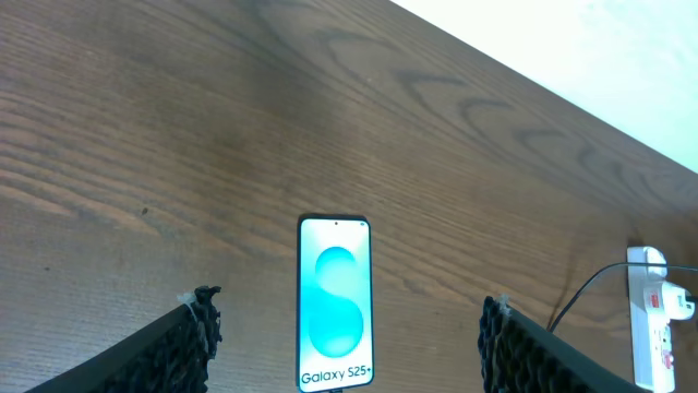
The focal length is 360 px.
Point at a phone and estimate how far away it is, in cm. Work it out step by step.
Pixel: (335, 296)
Endpoints: (297, 303), (371, 303)
Span in the image = 371 - 297 = 74 px
Actual span: about 7.4 cm
Distance from the camera = focal length * actual span / span in the image = 360 * 7.4 / 74 = 36.0 cm
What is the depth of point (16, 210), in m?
0.255
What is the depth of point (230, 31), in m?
0.350
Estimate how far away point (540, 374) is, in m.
0.071
